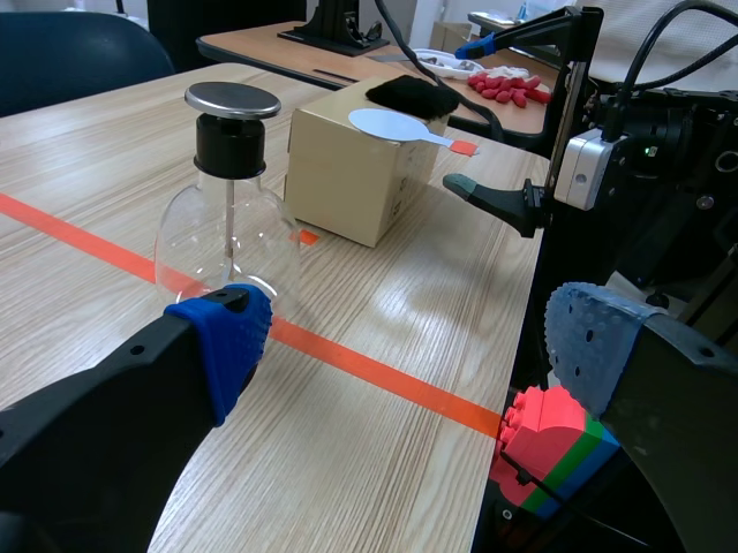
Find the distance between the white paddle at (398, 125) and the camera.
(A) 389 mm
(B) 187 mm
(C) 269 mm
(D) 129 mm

(A)

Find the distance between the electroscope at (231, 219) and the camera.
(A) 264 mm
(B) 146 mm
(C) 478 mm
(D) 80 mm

(A)

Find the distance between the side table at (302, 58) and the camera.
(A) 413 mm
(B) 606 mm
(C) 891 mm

(C)

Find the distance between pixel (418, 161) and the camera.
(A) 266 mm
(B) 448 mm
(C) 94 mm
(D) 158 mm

(B)

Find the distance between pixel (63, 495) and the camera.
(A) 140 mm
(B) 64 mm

(B)

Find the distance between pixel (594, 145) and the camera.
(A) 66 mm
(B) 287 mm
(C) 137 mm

(B)

